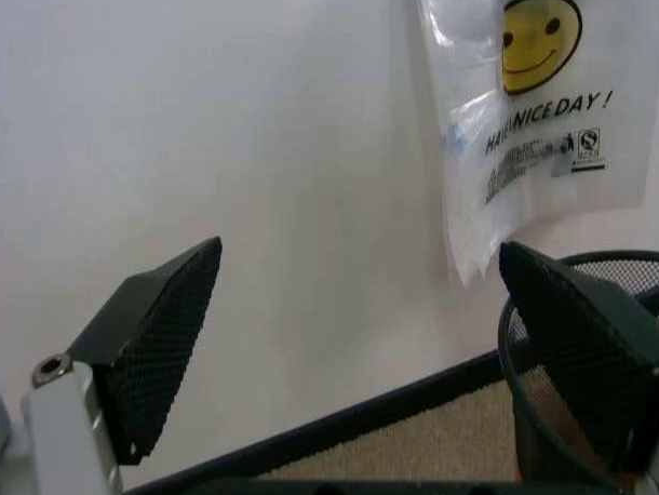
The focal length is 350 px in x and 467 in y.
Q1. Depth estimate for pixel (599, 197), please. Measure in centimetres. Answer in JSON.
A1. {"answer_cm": 48.1}

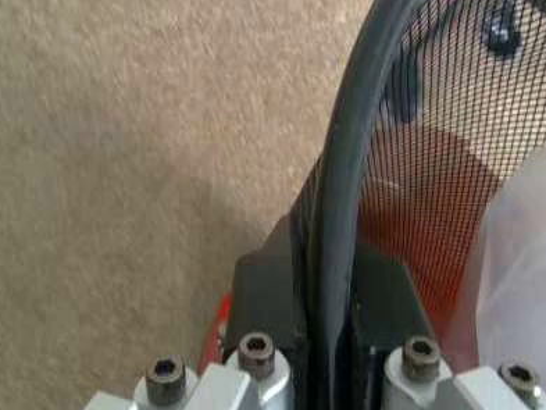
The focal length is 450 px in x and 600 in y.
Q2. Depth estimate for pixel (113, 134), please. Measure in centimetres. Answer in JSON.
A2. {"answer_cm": 35.0}

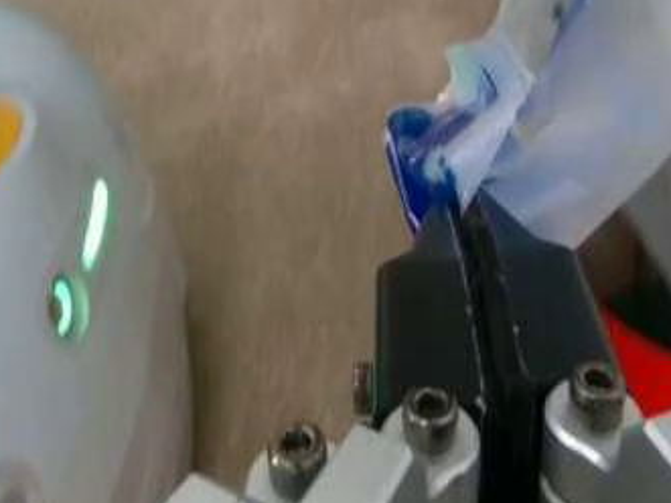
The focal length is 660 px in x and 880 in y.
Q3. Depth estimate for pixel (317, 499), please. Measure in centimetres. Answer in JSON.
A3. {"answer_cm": 7.4}

